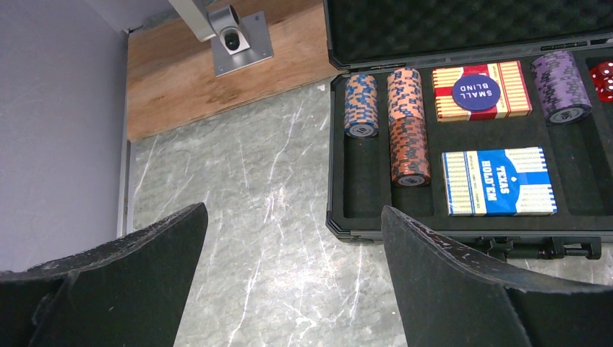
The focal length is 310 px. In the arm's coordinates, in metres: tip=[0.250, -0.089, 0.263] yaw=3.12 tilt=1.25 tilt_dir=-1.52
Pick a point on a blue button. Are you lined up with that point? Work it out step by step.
Blue button: pixel (476, 92)
Going straight down, the gripper lands at: (345, 260)
Error right in the image: about 0.154 m
Error up in the image: about 0.166 m
Image right, in the arm's axes = (cos(yaw), sin(yaw)) = (cos(3.12), sin(3.12)) = (-1.000, 0.022)
Image up, in the arm's axes = (-sin(yaw), cos(yaw)) = (-0.022, -1.000)
Move = error right * image right + error up * image up = 0.154 * (-1.000, 0.022) + 0.166 * (-0.022, -1.000) = (-0.158, -0.163) m
Target = tip + move = (0.250, -0.089) + (-0.158, -0.163) = (0.092, -0.252) m
Distance to move = sqrt((-0.158)^2 + (-0.163)^2) = 0.227 m
Lined up (within 0.02 m)? 0.227 >= 0.02, so no
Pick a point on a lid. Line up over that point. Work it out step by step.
Lid: pixel (382, 30)
Going straight down, the gripper lands at: (345, 260)
Error right in the image: about 0.063 m
Error up in the image: about 0.269 m
Image right, in the arm's axes = (cos(yaw), sin(yaw)) = (cos(3.12), sin(3.12)) = (-1.000, 0.022)
Image up, in the arm's axes = (-sin(yaw), cos(yaw)) = (-0.022, -1.000)
Move = error right * image right + error up * image up = 0.063 * (-1.000, 0.022) + 0.269 * (-0.022, -1.000) = (-0.069, -0.268) m
Target = tip + move = (0.250, -0.089) + (-0.069, -0.268) = (0.181, -0.357) m
Distance to move = sqrt((-0.069)^2 + (-0.268)^2) = 0.277 m
Lined up before the move (within 0.02 m)? 0.277 >= 0.02, so no
